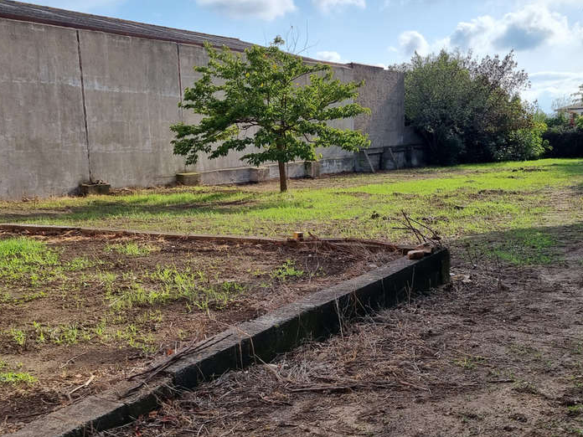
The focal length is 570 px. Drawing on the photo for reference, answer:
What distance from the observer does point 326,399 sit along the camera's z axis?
8.71 feet

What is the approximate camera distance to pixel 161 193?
14.2 meters

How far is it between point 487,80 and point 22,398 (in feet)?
92.1

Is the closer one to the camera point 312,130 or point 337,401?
point 337,401

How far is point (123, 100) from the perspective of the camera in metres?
14.9

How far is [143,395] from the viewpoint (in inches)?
95.6

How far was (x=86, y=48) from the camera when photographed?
1401 cm

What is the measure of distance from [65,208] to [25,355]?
875cm

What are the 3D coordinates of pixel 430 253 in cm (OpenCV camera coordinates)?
(111, 28, 460)

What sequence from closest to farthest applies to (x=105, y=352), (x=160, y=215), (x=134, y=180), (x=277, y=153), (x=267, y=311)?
(x=105, y=352) < (x=267, y=311) < (x=160, y=215) < (x=277, y=153) < (x=134, y=180)

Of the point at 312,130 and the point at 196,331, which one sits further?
the point at 312,130

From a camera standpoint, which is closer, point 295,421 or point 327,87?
point 295,421

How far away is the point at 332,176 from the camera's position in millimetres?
21319

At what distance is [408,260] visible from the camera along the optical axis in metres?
4.47

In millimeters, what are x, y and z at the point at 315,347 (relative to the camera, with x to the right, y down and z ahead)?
(138, 757, 3312)

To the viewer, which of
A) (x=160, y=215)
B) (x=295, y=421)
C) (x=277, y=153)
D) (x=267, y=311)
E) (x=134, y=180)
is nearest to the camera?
(x=295, y=421)

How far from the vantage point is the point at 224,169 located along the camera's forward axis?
18.0 meters

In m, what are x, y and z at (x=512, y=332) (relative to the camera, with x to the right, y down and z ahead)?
(1.35, 0.70, 3.51)

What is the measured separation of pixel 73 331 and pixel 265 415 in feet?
4.92

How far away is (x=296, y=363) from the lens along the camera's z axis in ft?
10.1

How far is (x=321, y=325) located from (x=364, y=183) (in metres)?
13.6

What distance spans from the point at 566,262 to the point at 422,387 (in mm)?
3291

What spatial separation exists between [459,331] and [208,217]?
646cm
